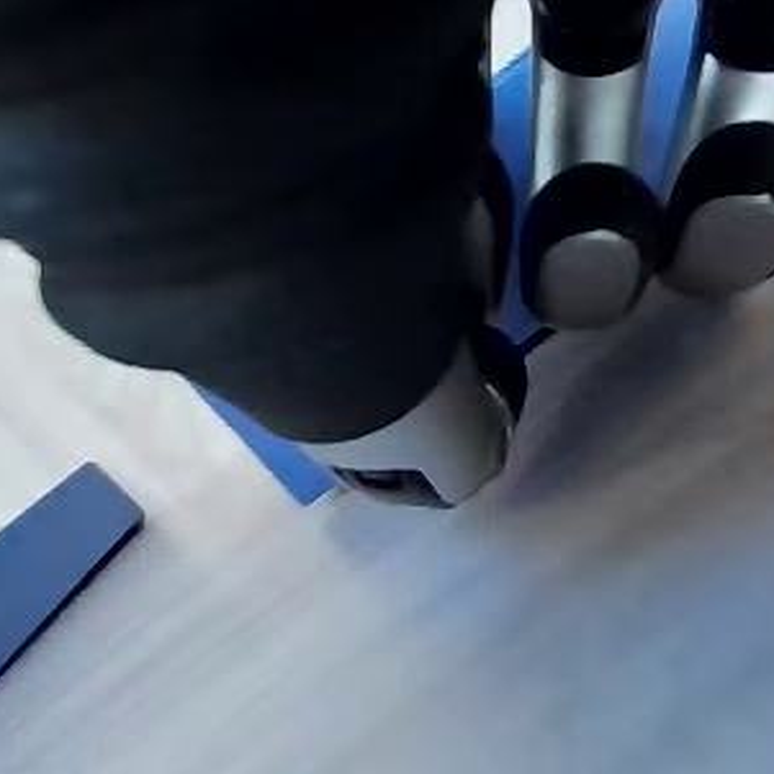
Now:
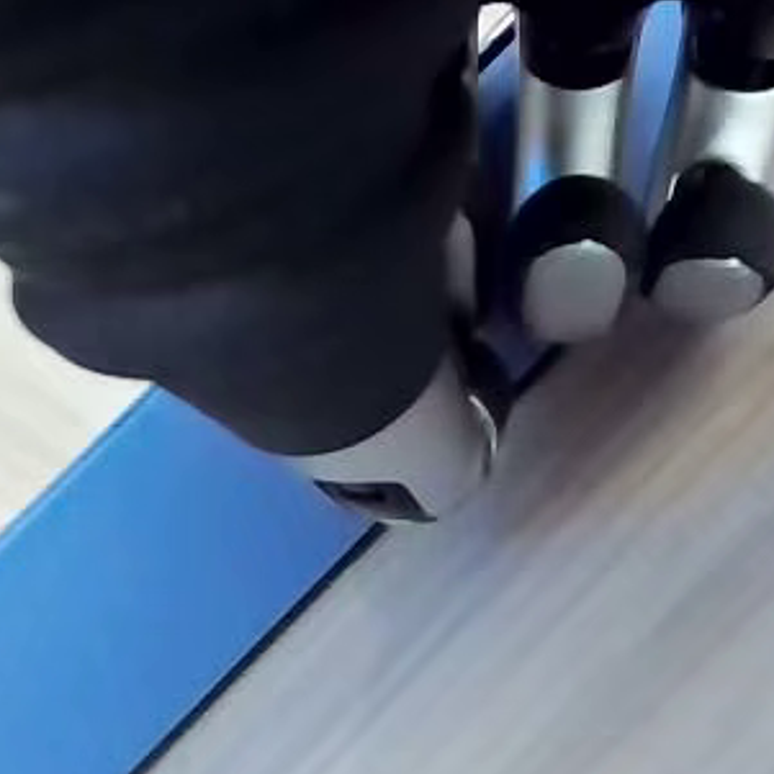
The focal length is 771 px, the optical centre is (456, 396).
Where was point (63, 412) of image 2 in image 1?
hidden
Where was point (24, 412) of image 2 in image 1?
hidden
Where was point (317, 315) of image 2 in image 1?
on the gripper
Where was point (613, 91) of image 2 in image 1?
on the gripper
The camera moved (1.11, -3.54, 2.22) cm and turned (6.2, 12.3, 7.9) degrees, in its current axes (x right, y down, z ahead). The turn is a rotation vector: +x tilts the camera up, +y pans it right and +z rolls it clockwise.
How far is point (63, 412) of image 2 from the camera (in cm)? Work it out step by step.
Same point in image 1: hidden, so can't triangulate
Depth: about 32.8 cm
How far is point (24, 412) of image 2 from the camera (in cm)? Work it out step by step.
Same point in image 1: hidden, so can't triangulate
Depth: about 32.4 cm
